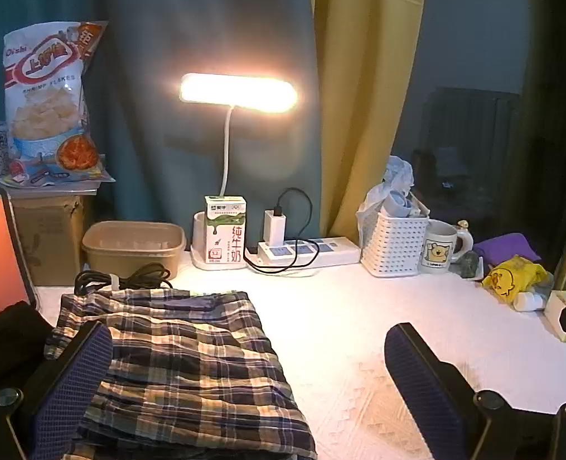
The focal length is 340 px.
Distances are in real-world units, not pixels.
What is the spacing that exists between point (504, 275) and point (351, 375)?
372 millimetres

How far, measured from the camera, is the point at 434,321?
0.474m

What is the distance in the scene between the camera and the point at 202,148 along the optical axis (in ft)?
1.777

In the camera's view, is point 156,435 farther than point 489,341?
No

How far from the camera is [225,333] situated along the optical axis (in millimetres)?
357

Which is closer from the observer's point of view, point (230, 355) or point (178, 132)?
point (230, 355)

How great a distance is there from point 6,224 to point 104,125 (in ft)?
0.926

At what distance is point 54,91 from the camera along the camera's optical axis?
417 millimetres

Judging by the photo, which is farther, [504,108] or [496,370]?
[504,108]

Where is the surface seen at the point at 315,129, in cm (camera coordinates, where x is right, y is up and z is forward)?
(5.3, 16.0, 53.0)

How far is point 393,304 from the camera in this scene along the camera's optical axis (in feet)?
1.698

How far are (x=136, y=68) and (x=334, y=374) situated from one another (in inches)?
20.14

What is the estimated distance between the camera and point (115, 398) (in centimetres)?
22.9

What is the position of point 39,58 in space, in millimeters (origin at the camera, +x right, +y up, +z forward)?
(-394, 287, 407)

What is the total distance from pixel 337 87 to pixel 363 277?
1.080 feet

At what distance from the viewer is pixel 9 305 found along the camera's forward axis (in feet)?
1.039

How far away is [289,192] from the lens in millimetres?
601

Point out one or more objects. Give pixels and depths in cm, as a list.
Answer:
- plaid pants [185, 391]: 27.1 cm
- white table [363, 397]: 33.4 cm
- snack bag [51, 106]: 41.8 cm
